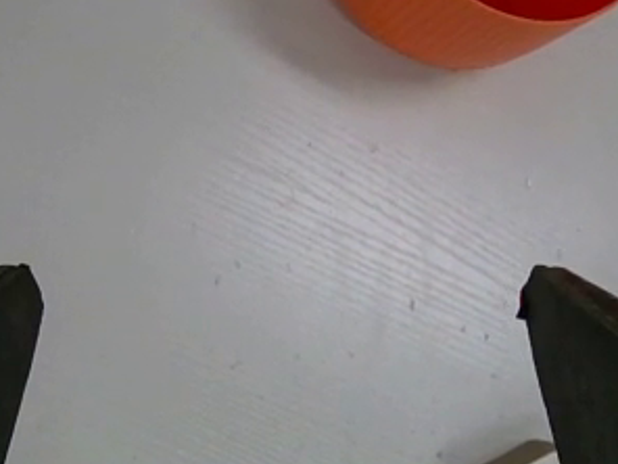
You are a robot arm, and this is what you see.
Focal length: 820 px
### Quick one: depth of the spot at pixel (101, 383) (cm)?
The spot at pixel (101, 383) sits about 35.5 centimetres away.

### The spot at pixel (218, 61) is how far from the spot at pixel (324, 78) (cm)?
Close to 5.4 centimetres.

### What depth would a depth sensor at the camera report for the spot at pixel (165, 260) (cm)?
Roughly 36.9 centimetres.

